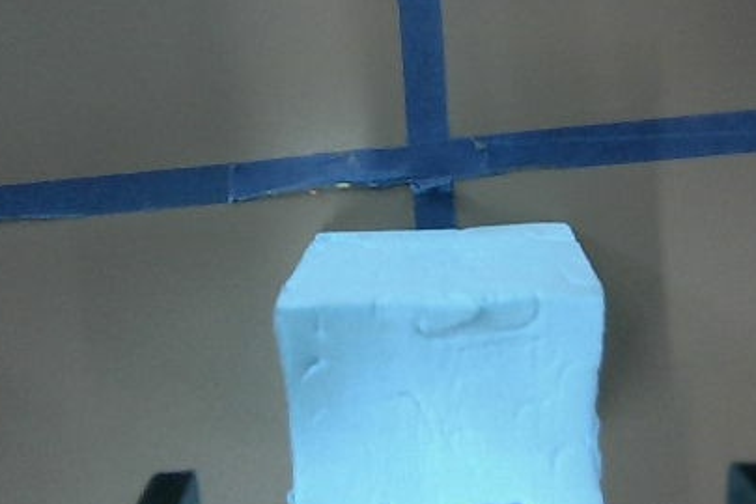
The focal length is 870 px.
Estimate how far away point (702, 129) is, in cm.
20.3
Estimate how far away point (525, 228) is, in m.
0.205
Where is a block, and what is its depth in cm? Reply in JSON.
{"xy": [441, 350], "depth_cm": 15.5}
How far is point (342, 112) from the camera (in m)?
0.210
